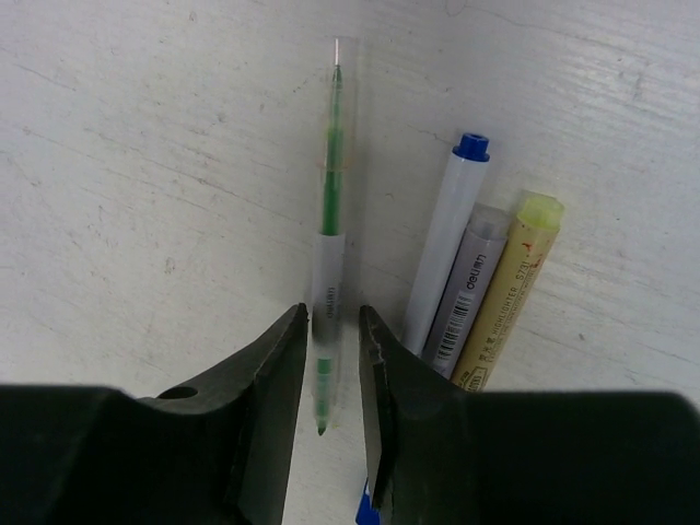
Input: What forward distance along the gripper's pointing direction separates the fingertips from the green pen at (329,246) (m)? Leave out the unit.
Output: 0.009
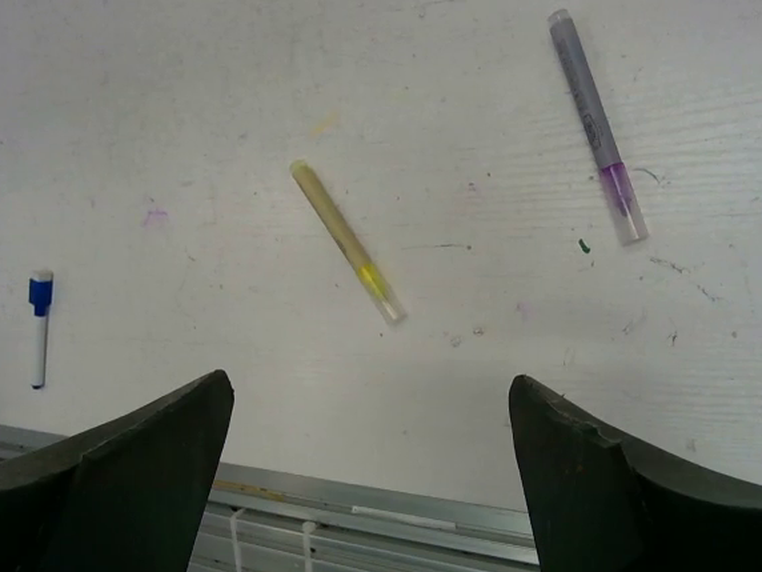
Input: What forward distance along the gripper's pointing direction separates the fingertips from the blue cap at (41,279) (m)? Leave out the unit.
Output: 0.230
